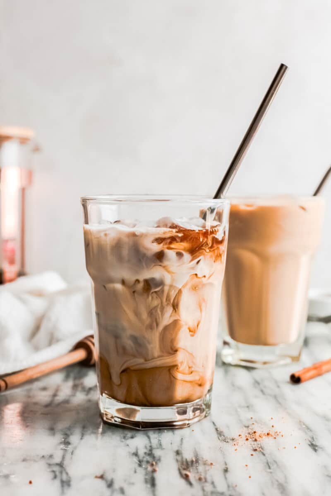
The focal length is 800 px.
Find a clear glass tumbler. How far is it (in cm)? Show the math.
Location: (156, 304)
Edges: (154, 427), (158, 197)
Apparent span = sqrt((158 - 154)**2 + (427 - 197)**2) = 230 px
Actual span ~ 13.4 cm
Depth = focal length * actual span / apparent span = 800 * 13.4 / 230 = 46.6 cm
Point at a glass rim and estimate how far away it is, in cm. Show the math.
Location: (154, 200)
Edges: (80, 198), (229, 200)
Apparent span = sqrt((229 - 80)**2 + (200 - 198)**2) = 149 px
Actual span ~ 8.8 cm
Depth = focal length * actual span / apparent span = 800 * 8.8 / 149 = 47.2 cm
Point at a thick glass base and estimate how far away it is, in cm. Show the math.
Location: (154, 413)
Edges: (101, 413), (209, 413)
Apparent span = 209 - 101 = 108 px
Actual span ~ 6.4 cm
Depth = focal length * actual span / apparent span = 800 * 6.4 / 108 = 47.4 cm
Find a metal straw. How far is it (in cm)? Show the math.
Location: (251, 132)
Edges: (218, 197), (284, 64)
Apparent span = sqrt((284 - 218)**2 + (197 - 64)**2) = 148 px
Actual span ~ 9.0 cm
Depth = focal length * actual span / apparent span = 800 * 9.0 / 148 = 48.6 cm
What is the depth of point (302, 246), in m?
0.577
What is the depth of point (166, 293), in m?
0.465
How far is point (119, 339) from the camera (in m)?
0.472
